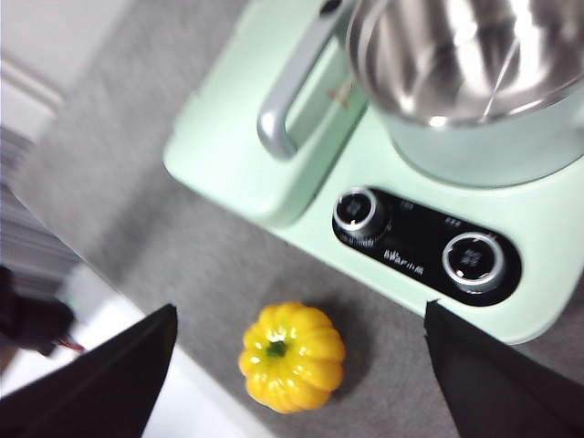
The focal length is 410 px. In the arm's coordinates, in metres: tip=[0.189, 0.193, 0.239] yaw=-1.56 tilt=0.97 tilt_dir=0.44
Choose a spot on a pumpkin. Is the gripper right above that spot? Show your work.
Pumpkin: pixel (292, 358)
Going straight down, the gripper lands at: (458, 384)
Gap right in the image: about -0.103 m
Gap up in the image: about 0.017 m
Image right, in the arm's axes = (cos(yaw), sin(yaw)) = (cos(-1.56), sin(-1.56)) = (0.011, -1.000)
Image up, in the arm's axes = (-sin(yaw), cos(yaw)) = (1.000, 0.011)
Move = gap right * image right + gap up * image up = -0.103 * (0.011, -1.000) + 0.017 * (1.000, 0.011) = (0.016, 0.103) m
Goal = tip + move = (0.189, 0.193) + (0.016, 0.103) = (0.205, 0.296) m
Distance to move = sqrt(0.016^2 + 0.103^2) = 0.104 m
Lined up (within 0.02 m)? 0.104 >= 0.02, so no
